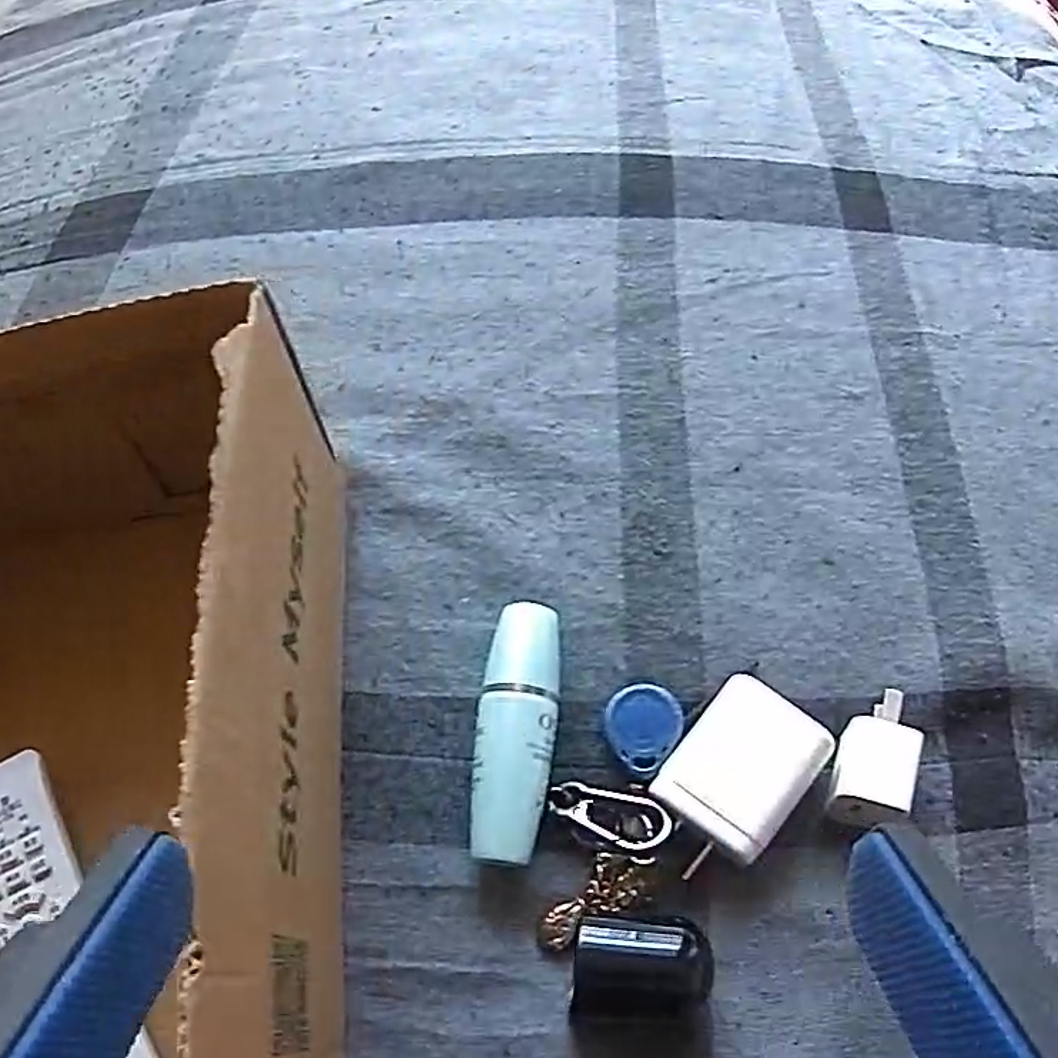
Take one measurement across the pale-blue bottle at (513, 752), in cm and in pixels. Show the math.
Actual size: about 8.7 cm
Opposite edges: (501, 865), (530, 602)
Apparent size = sqrt((530 - 501)^2 + (865 - 602)^2) = 265 px
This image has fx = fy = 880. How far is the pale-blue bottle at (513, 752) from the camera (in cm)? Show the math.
Distance from the camera = focal length * actual size / apparent size = 880 * 8.7 / 265 = 28.9 cm
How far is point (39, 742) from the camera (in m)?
0.298
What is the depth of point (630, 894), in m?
0.265
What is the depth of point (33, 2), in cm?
57.2
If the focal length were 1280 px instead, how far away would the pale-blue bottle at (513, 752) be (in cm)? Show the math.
Distance from the camera = focal length * actual size / apparent size = 1280 * 8.7 / 265 = 42.0 cm
